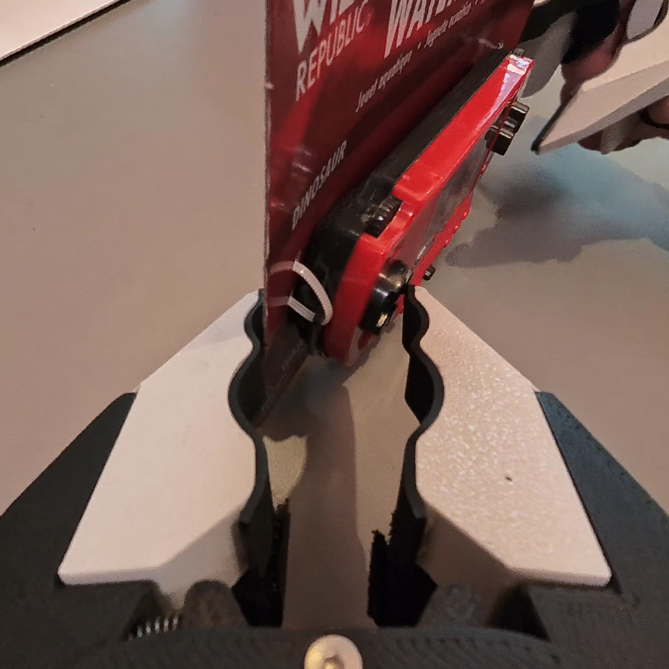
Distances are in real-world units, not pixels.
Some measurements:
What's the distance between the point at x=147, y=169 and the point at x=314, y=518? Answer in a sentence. The segment joining the point at x=147, y=169 and the point at x=314, y=518 has a length of 163 mm.
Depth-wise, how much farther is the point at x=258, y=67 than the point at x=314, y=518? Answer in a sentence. Measured from the camera, the point at x=258, y=67 sits behind the point at x=314, y=518 by 100 mm.
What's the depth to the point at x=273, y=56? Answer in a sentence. The camera is separated from the point at x=273, y=56 by 67 mm.
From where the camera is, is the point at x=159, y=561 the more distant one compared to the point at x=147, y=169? no
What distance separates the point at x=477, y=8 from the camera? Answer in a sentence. The point at x=477, y=8 lies at roughly 132 mm from the camera.
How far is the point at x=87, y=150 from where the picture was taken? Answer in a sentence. The distance between the camera and the point at x=87, y=150 comes out to 202 mm.
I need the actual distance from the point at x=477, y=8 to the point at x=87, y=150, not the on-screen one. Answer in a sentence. The point at x=477, y=8 and the point at x=87, y=150 are 162 mm apart.
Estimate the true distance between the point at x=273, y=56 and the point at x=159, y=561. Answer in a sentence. The point at x=273, y=56 and the point at x=159, y=561 are 71 mm apart.
